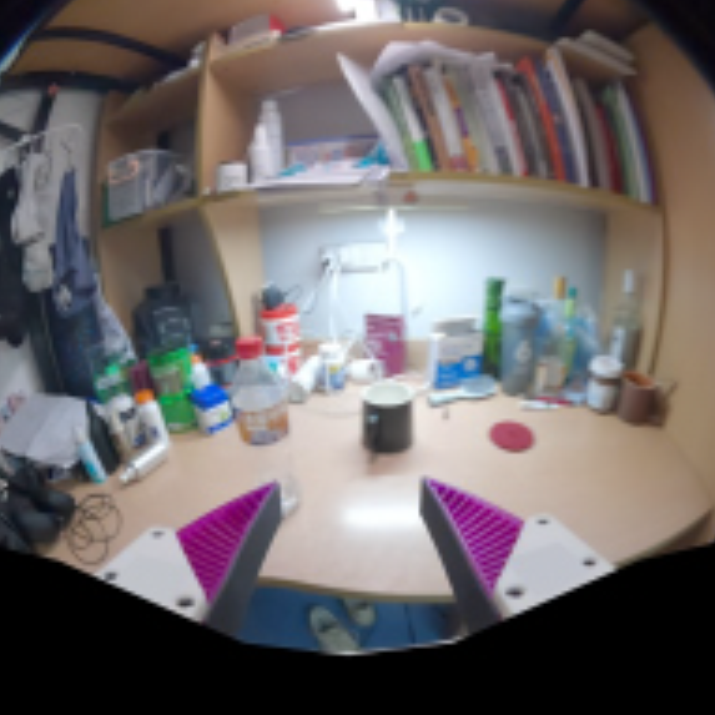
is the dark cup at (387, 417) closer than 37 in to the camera Yes
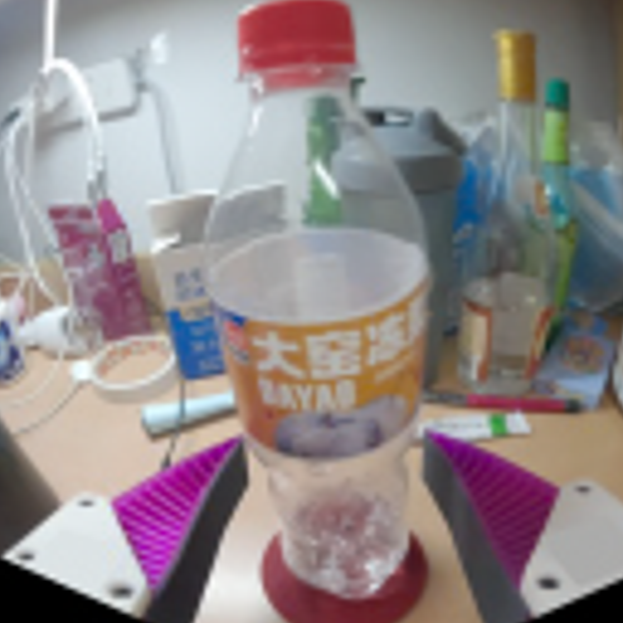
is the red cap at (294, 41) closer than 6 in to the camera Yes
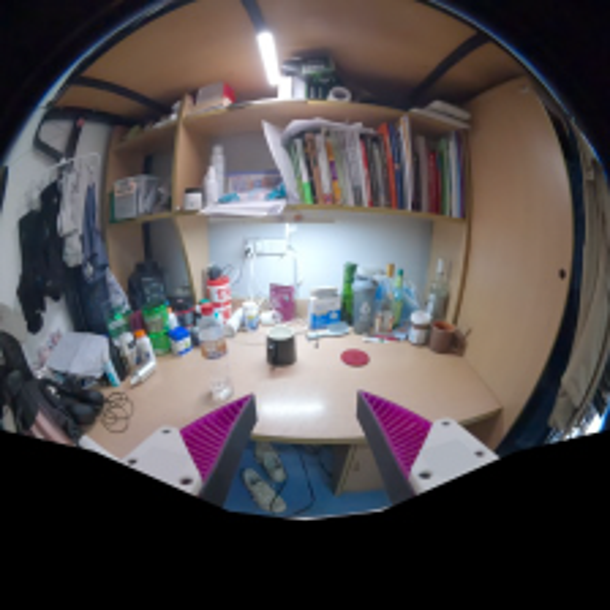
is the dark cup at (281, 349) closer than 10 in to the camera No
